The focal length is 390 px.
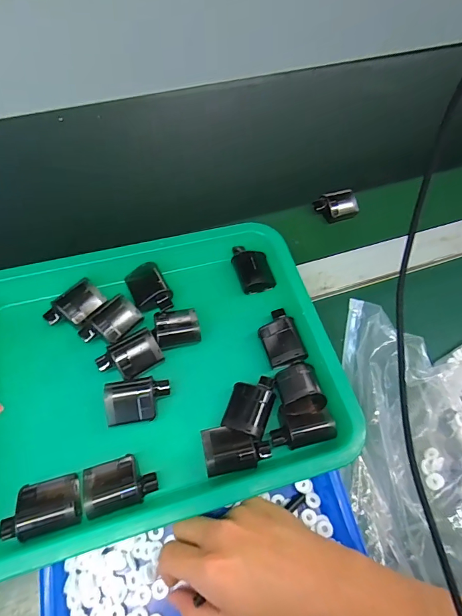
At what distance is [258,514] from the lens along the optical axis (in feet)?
0.953

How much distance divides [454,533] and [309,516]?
0.408ft

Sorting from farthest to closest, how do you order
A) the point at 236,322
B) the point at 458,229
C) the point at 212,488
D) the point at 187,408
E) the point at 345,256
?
the point at 345,256 > the point at 458,229 > the point at 236,322 > the point at 187,408 > the point at 212,488

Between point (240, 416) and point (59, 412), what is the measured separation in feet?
0.549

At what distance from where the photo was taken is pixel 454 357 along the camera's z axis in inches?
16.69

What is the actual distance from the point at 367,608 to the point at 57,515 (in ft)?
0.744

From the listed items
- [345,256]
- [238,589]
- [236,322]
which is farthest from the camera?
[345,256]

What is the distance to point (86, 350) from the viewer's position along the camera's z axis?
1.246ft

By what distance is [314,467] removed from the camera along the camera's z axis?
12.76 inches

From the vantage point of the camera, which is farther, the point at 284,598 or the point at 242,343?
the point at 242,343

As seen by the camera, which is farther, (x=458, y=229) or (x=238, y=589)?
(x=458, y=229)

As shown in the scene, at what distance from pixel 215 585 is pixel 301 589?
2.27 inches

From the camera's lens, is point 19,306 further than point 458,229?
No

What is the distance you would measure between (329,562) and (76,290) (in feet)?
1.031

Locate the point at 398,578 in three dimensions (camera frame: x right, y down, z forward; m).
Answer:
(0.119, 0.192, 0.273)

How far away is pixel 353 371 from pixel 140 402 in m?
0.201

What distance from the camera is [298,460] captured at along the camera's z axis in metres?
0.326

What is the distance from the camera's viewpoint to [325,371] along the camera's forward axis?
35.3 cm

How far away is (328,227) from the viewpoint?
51.6 cm

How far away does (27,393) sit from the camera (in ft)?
1.175

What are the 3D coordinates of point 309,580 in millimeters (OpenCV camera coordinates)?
(53, 183, 258)

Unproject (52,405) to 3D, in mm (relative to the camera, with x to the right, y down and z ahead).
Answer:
(-166, 90, 357)

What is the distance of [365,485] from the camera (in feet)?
1.165
